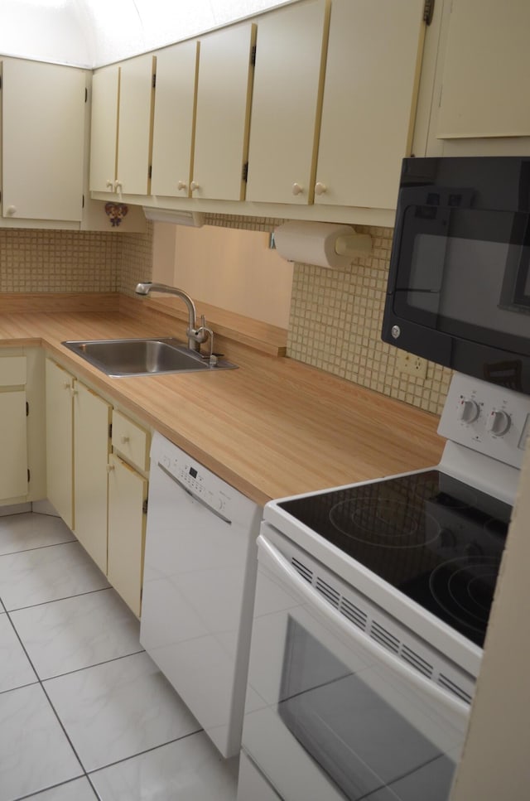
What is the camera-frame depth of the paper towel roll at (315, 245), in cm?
206.4
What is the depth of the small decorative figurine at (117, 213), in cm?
334.0
